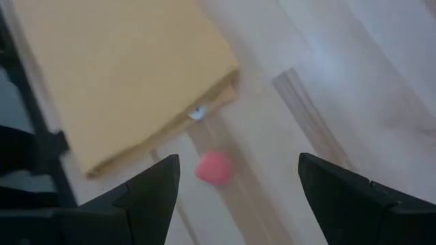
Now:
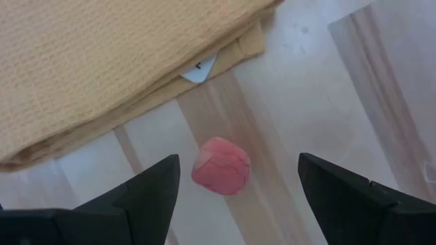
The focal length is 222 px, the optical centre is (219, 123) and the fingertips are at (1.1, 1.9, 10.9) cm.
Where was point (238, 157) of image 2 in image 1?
[225, 163]
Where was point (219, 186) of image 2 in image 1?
[210, 177]
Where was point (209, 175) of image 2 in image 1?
[204, 171]
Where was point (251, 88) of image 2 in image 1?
[229, 120]
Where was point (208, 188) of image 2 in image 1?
[204, 180]
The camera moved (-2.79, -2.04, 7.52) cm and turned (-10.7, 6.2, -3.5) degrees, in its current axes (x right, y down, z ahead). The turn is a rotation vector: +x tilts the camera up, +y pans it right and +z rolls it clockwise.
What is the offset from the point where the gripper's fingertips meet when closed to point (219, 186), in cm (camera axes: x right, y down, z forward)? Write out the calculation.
Match in image 1: (210, 177)
Lens distortion: small
With the camera's turn undone = (210, 177) rotated by (10.7, -6.2, 3.5) degrees = (184, 133)
Parallax in y = 133 - 186 = -53 px
Pixels from centre = 133 - 123 = 10 px
Depth = (focal length * move down - pixels from centre * move ahead) / parallax = (222 * (-2.04) - 10 * 7.52) / (-53) = (-452.88 - 75.2) / (-53) = -528.08 / (-53) = 10.0 cm
Right of the camera = (x - centre x) * depth / focal length = (219 - 219) * 10.0 / 222 = 0.0 cm
Down from the camera = (y - centre y) * depth / focal length = (186 - 123) * 10.0 / 222 = 2.8 cm
From the fingertips = (right, down, depth) - fingertips = (0.0, 2.8, 10.0) - (1.1, 1.9, 10.9) = (-1.1, 0.9, -0.9) cm
Between the fingers? yes
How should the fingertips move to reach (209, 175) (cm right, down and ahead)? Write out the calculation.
Match in image 1: (204, 171)
Lens distortion: small
With the camera's turn undone = (204, 171) rotated by (10.7, -6.2, 3.5) degrees = (179, 127)
Parallax in y = 127 - 175 = -48 px
Pixels from centre = 127 - 123 = 4 px
Depth = (focal length * move down - pixels from centre * move ahead) / parallax = (222 * (-2.04) - 4 * 7.52) / (-48) = (-452.88 - 30.08) / (-48) = -482.96 / (-48) = 10.1 cm
Right of the camera = (x - centre x) * depth / focal length = (209 - 219) * 10.1 / 222 = -0.5 cm
Down from the camera = (y - centre y) * depth / focal length = (175 - 123) * 10.1 / 222 = 2.4 cm
From the fingertips = (right, down, depth) - fingertips = (-0.5, 2.4, 10.1) - (1.1, 1.9, 10.9) = (-1.6, 0.5, -0.8) cm
Between the fingers? yes
